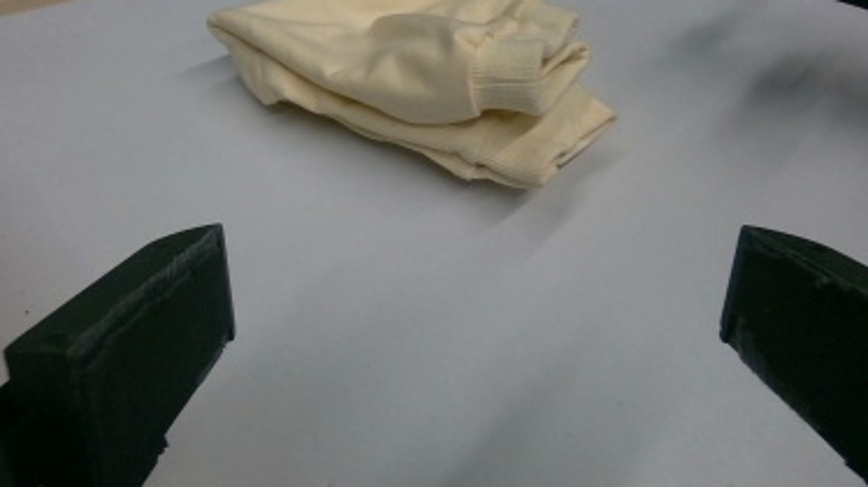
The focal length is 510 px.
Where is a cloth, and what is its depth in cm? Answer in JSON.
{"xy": [432, 61], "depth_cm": 21.7}
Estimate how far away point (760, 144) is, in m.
0.301
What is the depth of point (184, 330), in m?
0.072
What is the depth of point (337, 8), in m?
0.321
